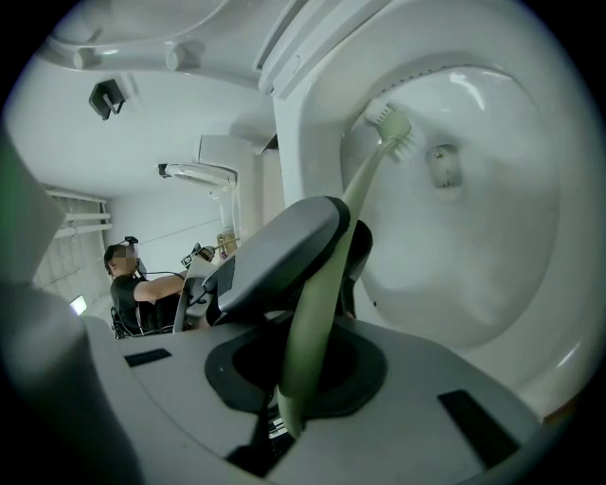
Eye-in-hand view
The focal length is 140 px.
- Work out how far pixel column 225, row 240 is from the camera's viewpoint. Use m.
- ~1.652 m
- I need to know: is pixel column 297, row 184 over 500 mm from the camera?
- nope
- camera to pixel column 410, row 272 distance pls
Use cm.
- ~21.5 cm
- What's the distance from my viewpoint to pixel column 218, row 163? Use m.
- ~0.701 m
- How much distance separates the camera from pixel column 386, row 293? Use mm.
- ~214 mm
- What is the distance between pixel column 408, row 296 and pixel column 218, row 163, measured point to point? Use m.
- ~0.996 m
